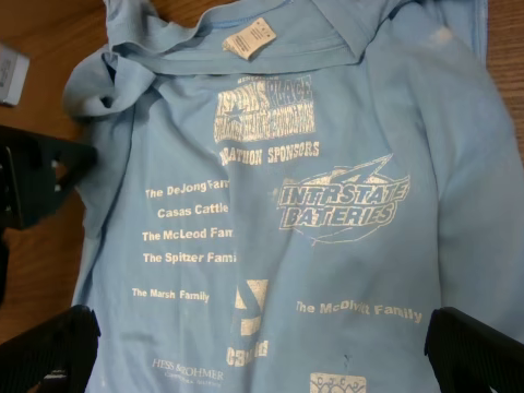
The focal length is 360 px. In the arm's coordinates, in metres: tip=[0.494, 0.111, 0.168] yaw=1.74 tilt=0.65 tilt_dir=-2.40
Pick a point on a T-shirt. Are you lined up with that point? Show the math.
T-shirt: pixel (305, 194)
Going straight down, the gripper lands at: (356, 267)
Gap right in the picture ≈ -0.037 m
Gap up in the picture ≈ 0.054 m
Picture right, in the arm's axes = (cos(yaw), sin(yaw)) = (cos(1.74), sin(1.74)) = (-0.168, 0.986)
Picture up, in the arm's axes = (-sin(yaw), cos(yaw)) = (-0.986, -0.168)
Move = gap right × picture right + gap up × picture up = -0.037 × (-0.168, 0.986) + 0.054 × (-0.986, -0.168) = (-0.047, -0.046) m
Goal = tip + move = (0.494, 0.111) + (-0.047, -0.046) = (0.447, 0.065) m
Length of the move = √((-0.047)² + (-0.046)²) = 0.066 m
Lined up (within 0.02 m)? 0.066 ≥ 0.02, so no
